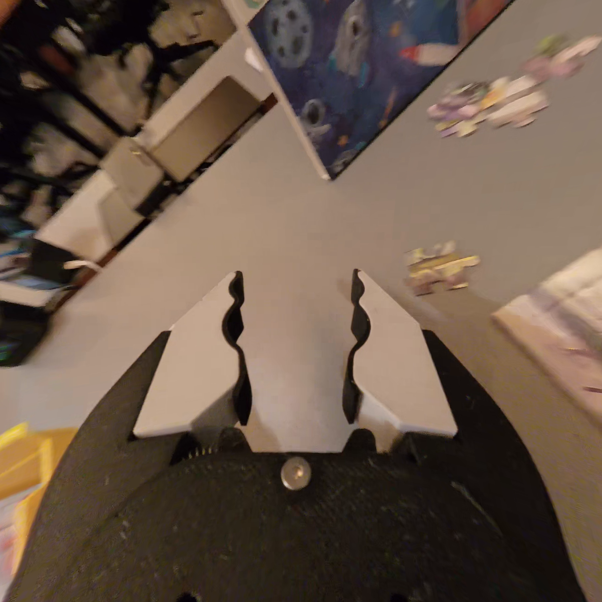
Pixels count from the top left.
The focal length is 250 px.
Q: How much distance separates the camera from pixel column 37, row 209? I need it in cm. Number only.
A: 204.9
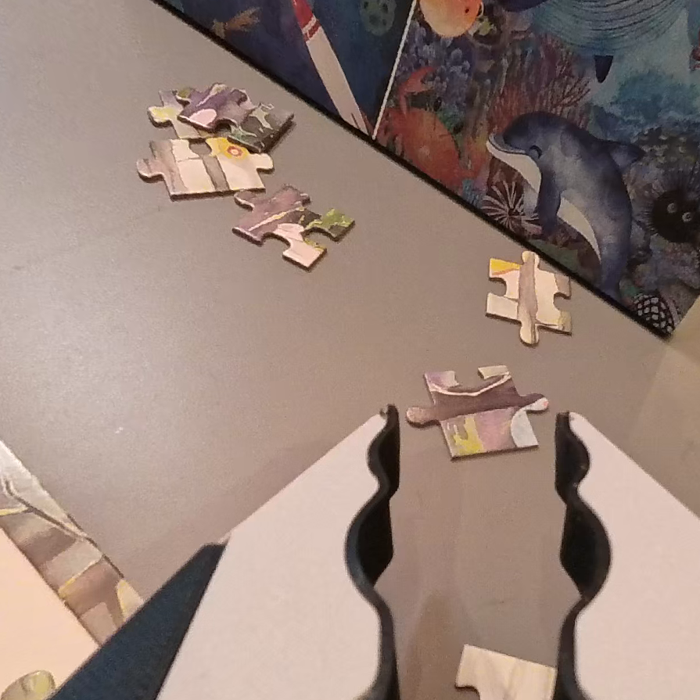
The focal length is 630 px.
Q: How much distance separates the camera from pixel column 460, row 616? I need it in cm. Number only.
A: 16.1
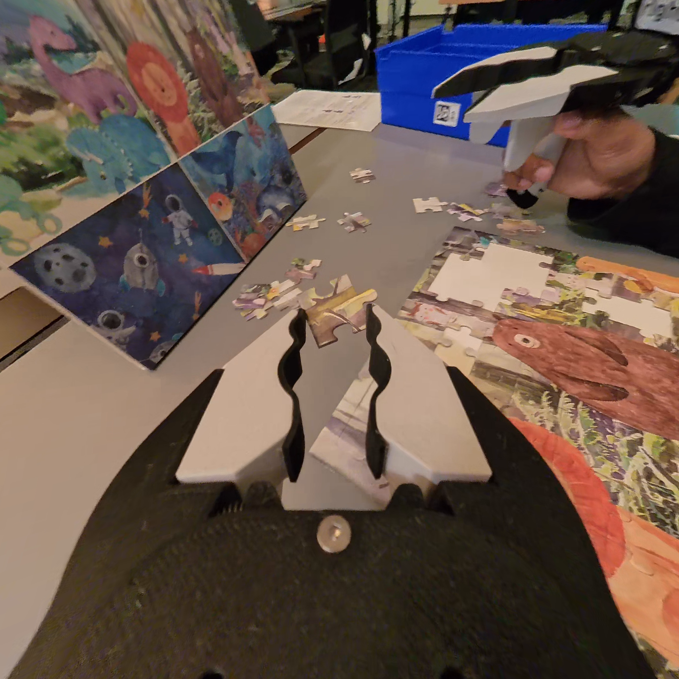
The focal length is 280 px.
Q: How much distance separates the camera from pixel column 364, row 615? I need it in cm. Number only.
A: 4.1
